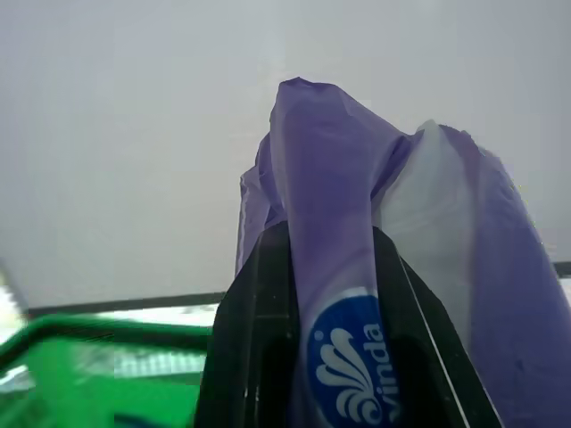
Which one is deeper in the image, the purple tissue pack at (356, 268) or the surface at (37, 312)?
surface at (37, 312)
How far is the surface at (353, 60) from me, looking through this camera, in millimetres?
577
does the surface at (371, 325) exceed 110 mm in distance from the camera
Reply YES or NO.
NO
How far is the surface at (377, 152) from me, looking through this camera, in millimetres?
110
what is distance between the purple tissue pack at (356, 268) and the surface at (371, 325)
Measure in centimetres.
1.1
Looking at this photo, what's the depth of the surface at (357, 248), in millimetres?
70
